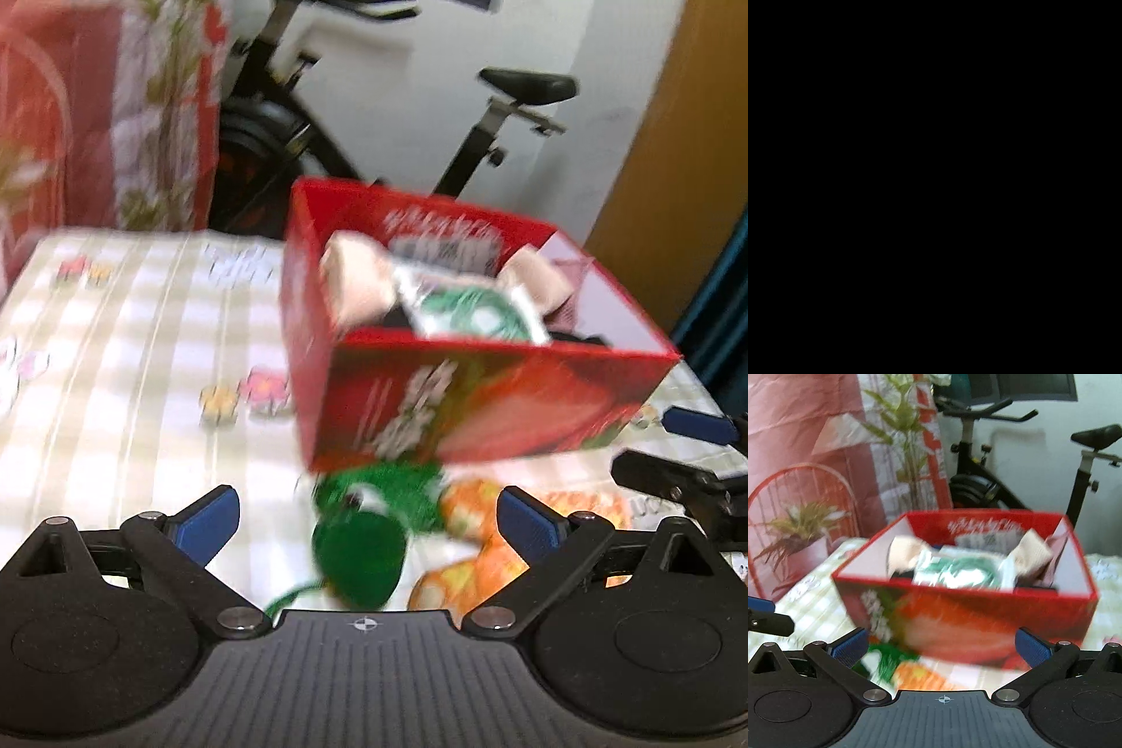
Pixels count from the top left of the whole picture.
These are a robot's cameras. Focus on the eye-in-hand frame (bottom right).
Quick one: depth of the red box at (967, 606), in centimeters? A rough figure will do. 21 cm
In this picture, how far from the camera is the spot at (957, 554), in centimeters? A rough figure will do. 41 cm
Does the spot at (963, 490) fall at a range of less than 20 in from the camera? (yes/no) No
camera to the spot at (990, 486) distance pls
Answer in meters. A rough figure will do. 1.06 m
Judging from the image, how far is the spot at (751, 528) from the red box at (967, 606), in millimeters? 612 mm
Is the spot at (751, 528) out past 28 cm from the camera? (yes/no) Yes
